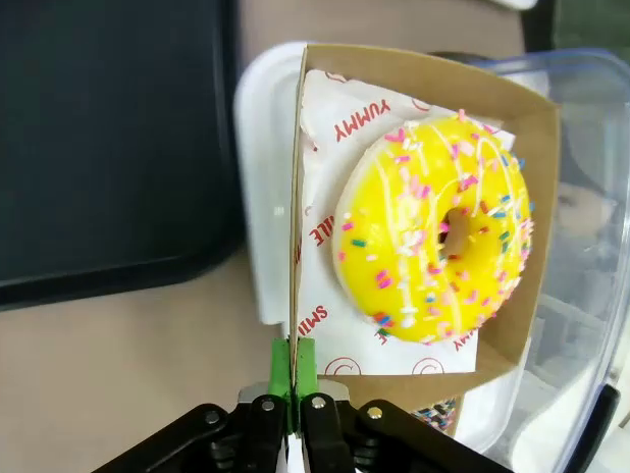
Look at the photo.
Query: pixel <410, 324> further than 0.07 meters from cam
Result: Yes.
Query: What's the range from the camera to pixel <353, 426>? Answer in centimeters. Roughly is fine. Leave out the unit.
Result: 9
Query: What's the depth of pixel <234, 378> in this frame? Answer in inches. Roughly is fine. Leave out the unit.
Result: 10
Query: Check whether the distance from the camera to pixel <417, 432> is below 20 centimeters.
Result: Yes.
